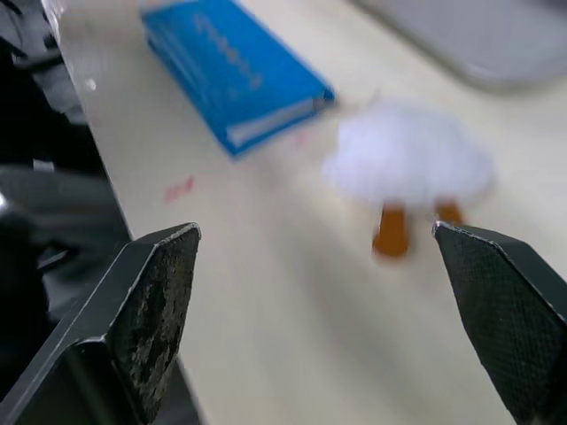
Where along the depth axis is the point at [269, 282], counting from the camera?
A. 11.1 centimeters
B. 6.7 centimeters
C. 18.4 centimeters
C
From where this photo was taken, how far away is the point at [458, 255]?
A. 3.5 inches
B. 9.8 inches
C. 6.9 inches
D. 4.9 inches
A
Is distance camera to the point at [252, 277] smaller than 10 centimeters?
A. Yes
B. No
B
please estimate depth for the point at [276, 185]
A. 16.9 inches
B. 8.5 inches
B
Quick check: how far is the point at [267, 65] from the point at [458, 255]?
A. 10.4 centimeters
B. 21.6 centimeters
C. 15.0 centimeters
B
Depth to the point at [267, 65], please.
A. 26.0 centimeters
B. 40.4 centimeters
A
